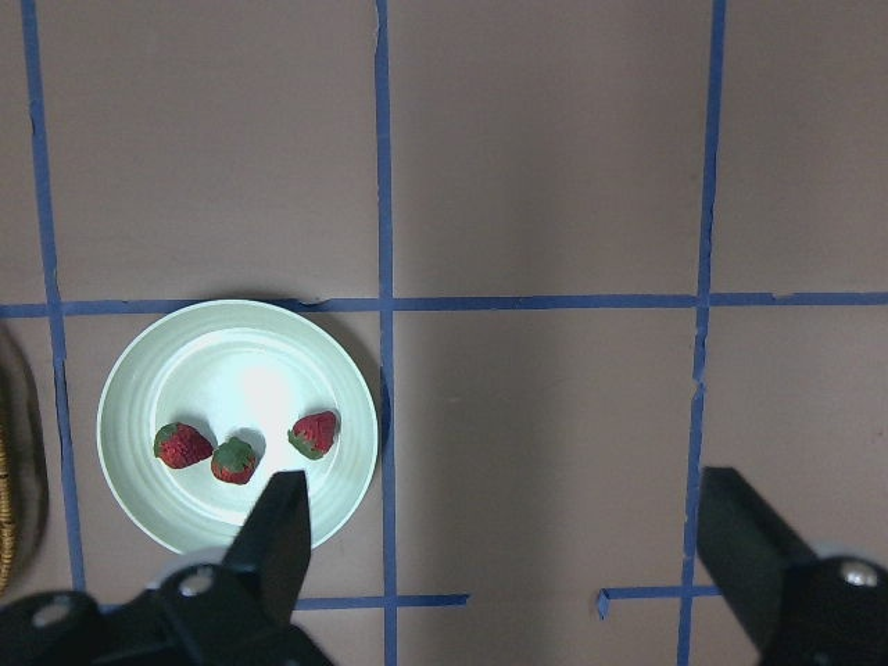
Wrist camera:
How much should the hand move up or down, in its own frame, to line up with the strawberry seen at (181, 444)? down: 0.103 m
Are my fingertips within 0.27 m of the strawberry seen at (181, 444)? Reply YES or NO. NO
